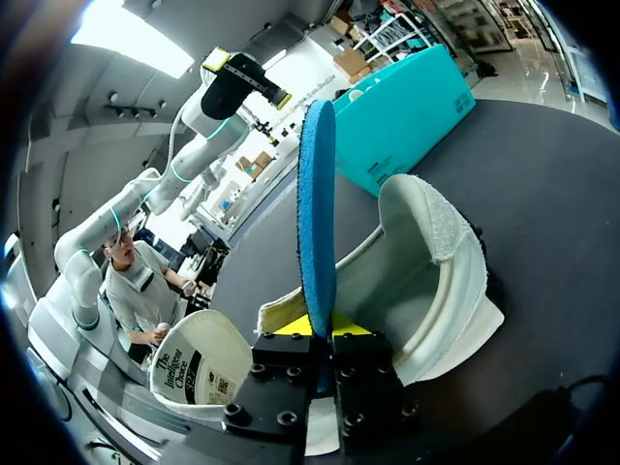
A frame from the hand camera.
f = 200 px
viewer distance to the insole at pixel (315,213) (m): 0.083
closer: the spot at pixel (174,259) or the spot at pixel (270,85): spot at pixel (270,85)
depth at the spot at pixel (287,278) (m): 0.358
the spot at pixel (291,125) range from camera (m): 3.432
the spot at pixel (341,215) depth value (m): 0.356
